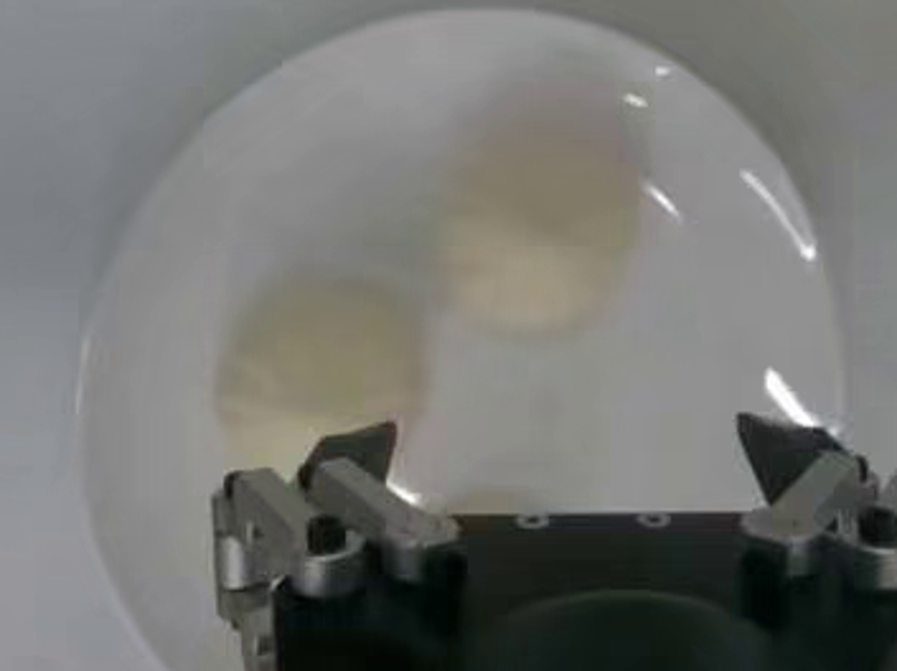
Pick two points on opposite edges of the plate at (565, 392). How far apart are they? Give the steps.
Real span ≈ 30.2 cm
Opposite edges: (79, 444), (787, 181)
Span in the image = √((787 - 79)² + (444 - 181)²) = 755 px
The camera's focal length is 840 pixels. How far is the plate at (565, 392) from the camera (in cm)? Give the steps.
Depth = focal length × real span / span in the image = 840 × 30.2 / 755 = 33.6 cm
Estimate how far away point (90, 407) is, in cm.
30.8
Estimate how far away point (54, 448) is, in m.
0.315
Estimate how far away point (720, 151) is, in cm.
36.0
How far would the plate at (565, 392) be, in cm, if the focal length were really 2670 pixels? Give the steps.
Depth = focal length × real span / span in the image = 2670 × 30.2 / 755 = 106.8 cm
